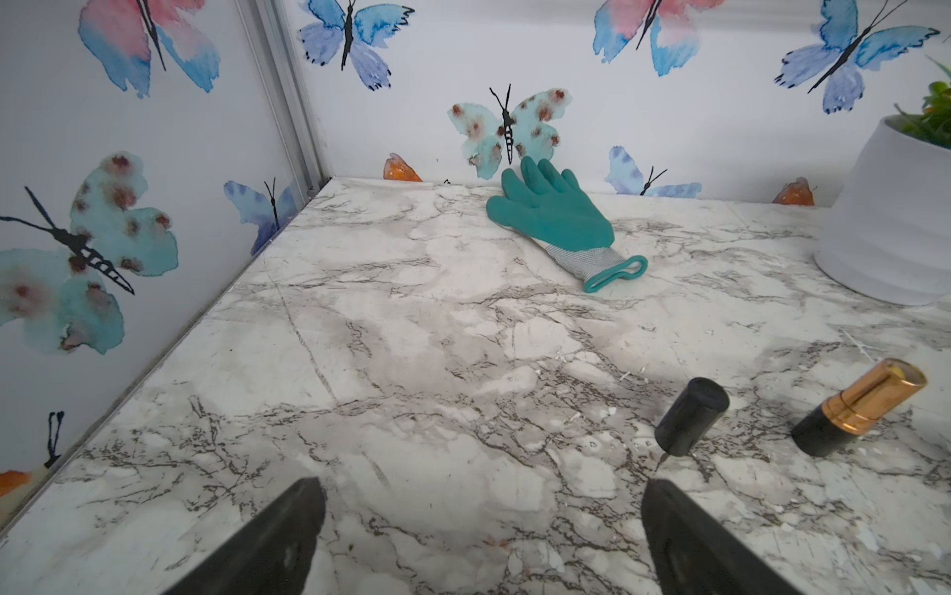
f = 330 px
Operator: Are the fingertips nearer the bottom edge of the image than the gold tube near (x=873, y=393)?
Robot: Yes
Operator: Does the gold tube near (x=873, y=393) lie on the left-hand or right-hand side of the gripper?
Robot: Right
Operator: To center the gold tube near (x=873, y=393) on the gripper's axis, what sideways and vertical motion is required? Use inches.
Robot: Right by 7.6 inches / down by 0.9 inches
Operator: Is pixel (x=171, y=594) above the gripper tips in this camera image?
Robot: No
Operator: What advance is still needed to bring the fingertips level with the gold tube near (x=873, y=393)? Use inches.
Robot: 2.5 inches
